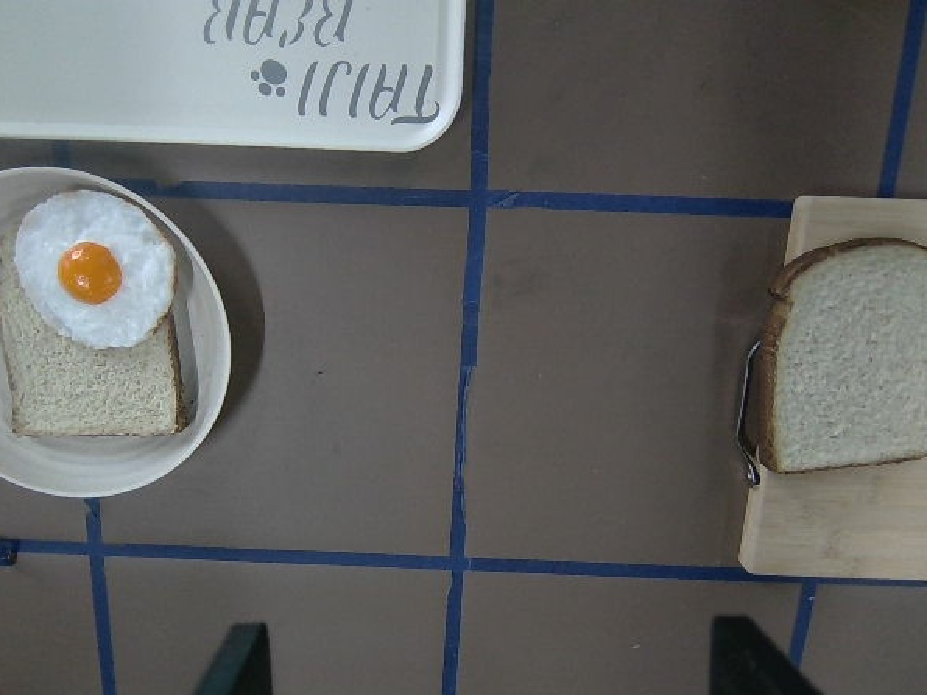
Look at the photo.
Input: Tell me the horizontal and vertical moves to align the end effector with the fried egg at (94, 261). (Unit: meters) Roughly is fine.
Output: The move is 0.20 metres to the left and 0.09 metres up.
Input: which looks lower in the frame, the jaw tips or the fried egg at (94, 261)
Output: The jaw tips are lower in the frame.
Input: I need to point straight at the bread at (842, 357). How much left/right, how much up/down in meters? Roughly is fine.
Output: About 0.23 metres to the right and 0.04 metres up.
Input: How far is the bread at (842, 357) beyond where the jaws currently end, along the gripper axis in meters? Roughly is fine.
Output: It's 0.27 metres.
